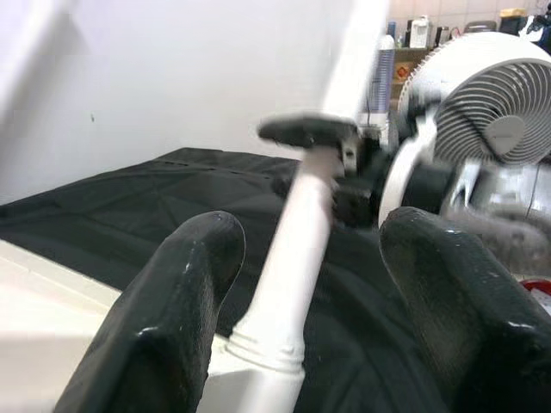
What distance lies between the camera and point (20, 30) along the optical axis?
0.429m

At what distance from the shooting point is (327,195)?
0.237 m

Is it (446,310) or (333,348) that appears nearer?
(446,310)

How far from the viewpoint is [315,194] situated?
236 mm

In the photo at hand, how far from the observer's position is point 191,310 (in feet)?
0.202

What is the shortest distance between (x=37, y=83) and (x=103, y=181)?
15.5 cm

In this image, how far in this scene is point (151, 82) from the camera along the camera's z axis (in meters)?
0.616

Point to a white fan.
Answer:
(486, 113)

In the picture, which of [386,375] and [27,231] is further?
[27,231]

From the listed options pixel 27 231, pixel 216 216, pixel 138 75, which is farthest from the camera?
pixel 138 75

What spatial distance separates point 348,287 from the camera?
0.320m

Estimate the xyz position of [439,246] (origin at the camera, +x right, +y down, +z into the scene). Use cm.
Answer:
(3.3, 0.9, 7.3)

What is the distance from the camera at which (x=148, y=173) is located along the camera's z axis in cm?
58.3

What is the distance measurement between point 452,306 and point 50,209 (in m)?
0.521

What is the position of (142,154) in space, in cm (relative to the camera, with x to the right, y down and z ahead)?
(-24.7, -9.2, 63.1)

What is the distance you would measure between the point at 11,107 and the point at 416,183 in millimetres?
490

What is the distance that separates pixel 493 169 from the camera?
0.206 metres

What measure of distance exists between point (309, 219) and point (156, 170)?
1.406 feet
